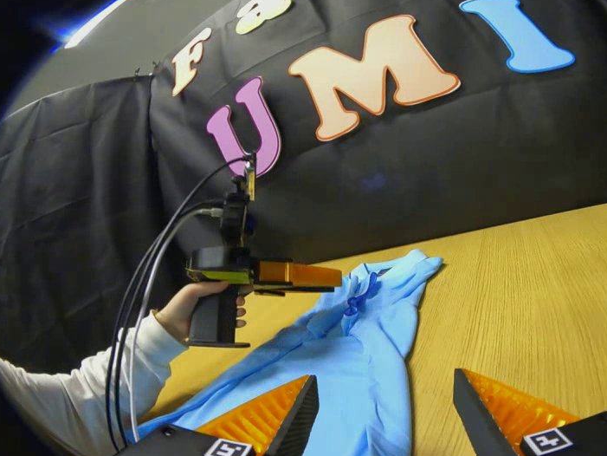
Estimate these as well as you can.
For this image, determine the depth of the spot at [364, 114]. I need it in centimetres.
59.6
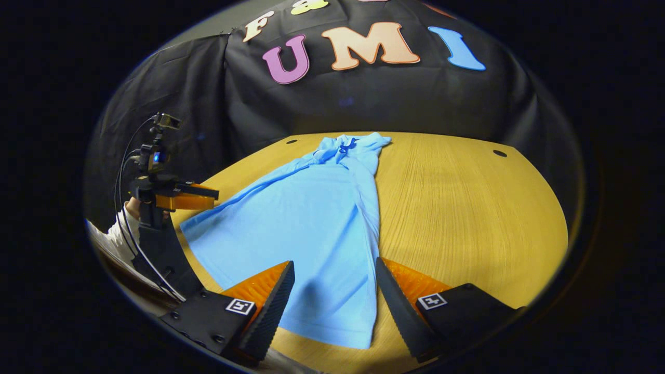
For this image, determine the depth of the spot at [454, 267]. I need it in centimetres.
13.0
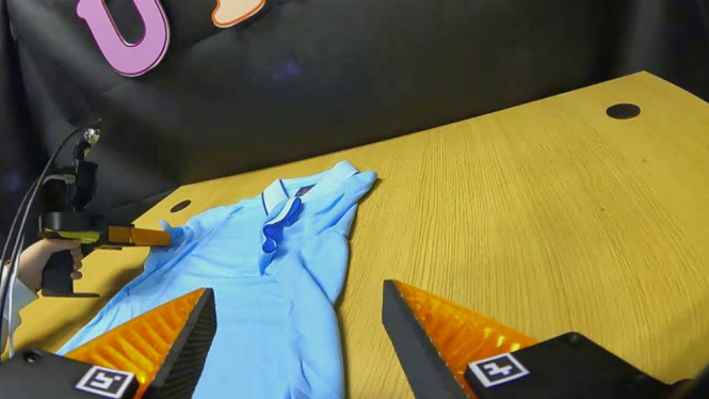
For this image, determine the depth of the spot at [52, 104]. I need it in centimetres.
69.5
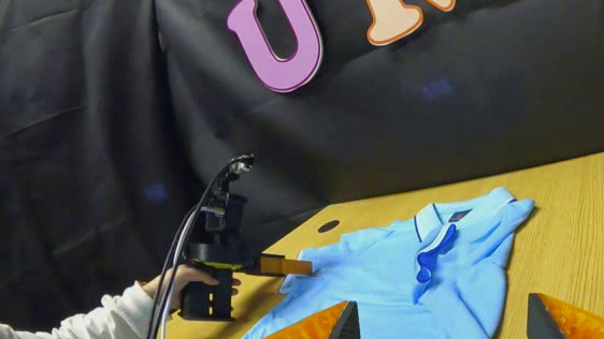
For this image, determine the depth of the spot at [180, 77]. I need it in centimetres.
109.2
